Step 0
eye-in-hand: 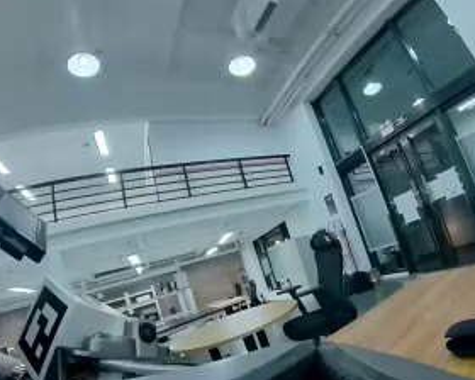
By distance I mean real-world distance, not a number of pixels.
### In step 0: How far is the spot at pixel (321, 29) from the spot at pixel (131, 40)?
About 9.8 feet.

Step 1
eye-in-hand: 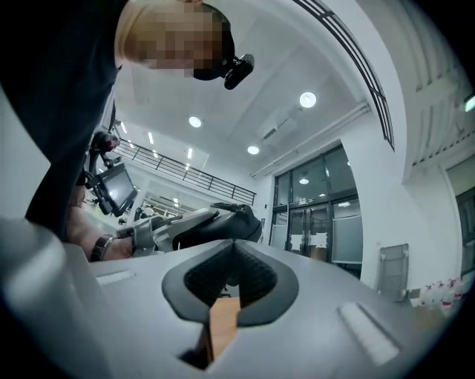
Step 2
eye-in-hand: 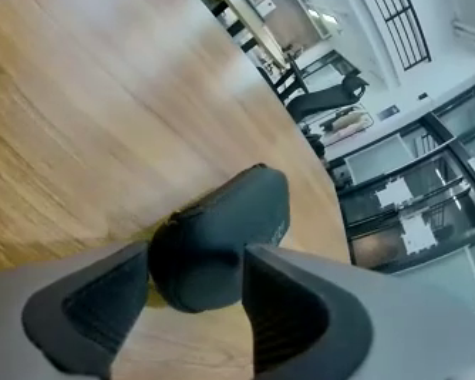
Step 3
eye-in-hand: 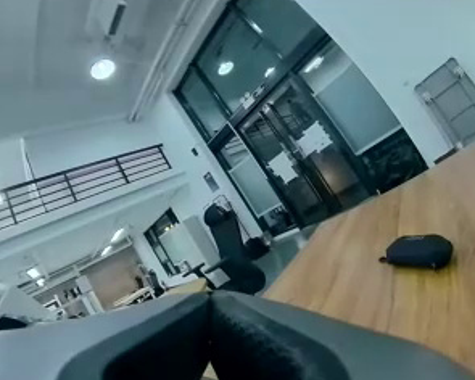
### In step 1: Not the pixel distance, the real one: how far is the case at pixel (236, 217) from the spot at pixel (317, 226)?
Around 12.3 feet, point to point.

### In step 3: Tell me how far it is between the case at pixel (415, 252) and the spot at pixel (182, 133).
It comes to 16.3 feet.

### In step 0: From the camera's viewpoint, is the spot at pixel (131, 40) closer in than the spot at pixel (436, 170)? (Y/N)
N

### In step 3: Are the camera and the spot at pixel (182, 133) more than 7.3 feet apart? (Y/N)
Y

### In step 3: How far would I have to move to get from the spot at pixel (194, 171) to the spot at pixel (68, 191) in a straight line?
~8.3 feet

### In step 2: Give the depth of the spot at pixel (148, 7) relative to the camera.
0.7 feet, roughly.

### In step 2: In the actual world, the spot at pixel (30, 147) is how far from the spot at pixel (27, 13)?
Just about 0.4 feet.

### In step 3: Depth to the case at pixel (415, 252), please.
The case at pixel (415, 252) sits about 1.3 feet away.

